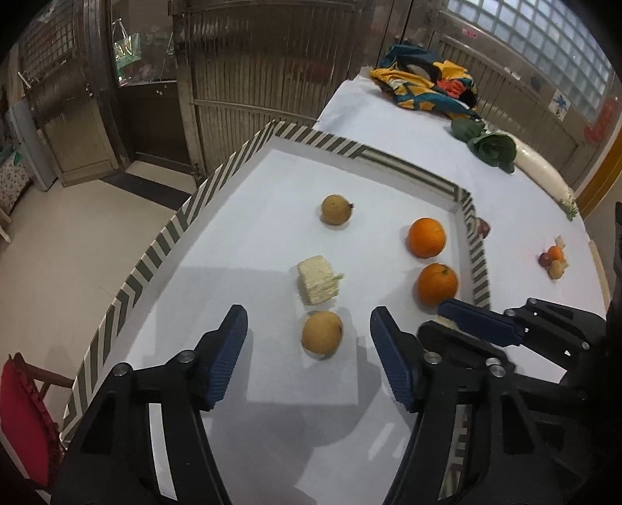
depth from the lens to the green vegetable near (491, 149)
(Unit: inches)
13.7
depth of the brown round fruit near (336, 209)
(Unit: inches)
7.2
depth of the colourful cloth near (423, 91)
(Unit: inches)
14.6
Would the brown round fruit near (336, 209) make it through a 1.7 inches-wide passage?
Yes.
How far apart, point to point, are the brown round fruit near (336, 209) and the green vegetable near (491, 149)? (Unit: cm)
42.9
